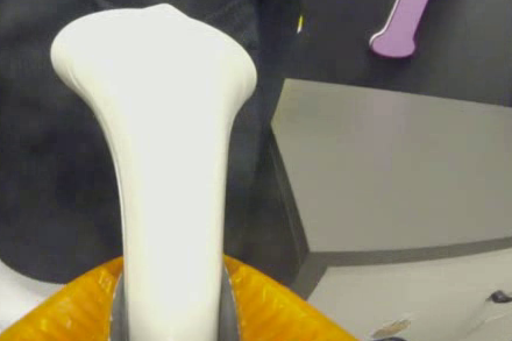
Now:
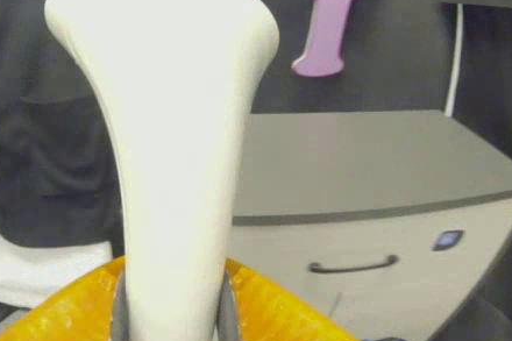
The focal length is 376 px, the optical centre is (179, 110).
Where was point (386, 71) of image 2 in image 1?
[460, 60]
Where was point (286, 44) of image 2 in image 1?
[370, 13]
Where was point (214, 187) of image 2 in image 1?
moved
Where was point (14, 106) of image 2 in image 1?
out of view
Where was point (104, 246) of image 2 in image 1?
hidden
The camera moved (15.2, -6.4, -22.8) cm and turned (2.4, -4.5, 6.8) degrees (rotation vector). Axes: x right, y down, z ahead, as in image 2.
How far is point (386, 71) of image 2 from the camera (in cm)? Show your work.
In image 1: (460, 60)
Lens distortion: too large to triangulate
Estimated depth ≈ 86.1 cm
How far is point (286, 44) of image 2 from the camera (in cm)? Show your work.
In image 1: (370, 13)
Lens distortion: too large to triangulate
Estimated depth ≈ 88.0 cm
